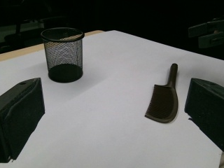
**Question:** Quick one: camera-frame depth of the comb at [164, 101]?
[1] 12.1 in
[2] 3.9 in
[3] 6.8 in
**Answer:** 1

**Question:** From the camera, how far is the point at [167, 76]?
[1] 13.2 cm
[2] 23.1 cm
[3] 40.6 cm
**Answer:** 3

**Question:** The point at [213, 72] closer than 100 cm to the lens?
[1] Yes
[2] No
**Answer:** 1

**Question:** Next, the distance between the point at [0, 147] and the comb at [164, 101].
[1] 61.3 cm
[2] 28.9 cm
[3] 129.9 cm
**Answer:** 2

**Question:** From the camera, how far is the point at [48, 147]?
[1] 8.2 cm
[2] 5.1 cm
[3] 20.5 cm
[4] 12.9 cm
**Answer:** 3

